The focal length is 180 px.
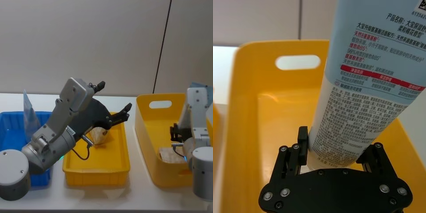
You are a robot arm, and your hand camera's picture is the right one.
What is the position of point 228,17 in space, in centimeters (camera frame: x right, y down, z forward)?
(-20.9, -20.5, 40.1)

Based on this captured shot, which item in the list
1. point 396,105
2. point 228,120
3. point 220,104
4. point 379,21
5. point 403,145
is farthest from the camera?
point 220,104

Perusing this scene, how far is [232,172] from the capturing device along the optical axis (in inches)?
7.51

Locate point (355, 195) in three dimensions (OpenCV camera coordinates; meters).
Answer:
(0.021, 0.052, 0.101)

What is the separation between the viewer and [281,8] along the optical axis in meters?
0.399

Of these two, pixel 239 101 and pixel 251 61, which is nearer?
pixel 239 101

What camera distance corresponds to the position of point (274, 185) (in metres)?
0.110

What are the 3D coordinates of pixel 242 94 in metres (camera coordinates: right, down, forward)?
(-0.120, -0.020, 0.274)

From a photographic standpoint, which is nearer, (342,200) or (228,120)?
(342,200)

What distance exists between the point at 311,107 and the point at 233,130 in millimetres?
185

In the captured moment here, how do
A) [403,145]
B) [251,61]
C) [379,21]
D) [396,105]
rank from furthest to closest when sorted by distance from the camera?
[251,61] → [403,145] → [396,105] → [379,21]

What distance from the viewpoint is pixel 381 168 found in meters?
0.130

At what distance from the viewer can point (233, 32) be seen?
0.433m

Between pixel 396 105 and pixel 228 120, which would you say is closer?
pixel 396 105

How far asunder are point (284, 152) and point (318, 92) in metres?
0.261

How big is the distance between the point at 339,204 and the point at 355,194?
0.038ft

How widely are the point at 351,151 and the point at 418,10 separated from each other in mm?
98

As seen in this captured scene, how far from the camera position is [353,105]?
98 millimetres

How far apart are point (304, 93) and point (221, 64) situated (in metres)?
0.207

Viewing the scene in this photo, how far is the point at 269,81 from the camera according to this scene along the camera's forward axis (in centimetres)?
35.2

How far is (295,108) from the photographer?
0.364m

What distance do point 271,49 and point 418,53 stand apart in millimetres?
265

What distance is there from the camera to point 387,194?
0.101 metres
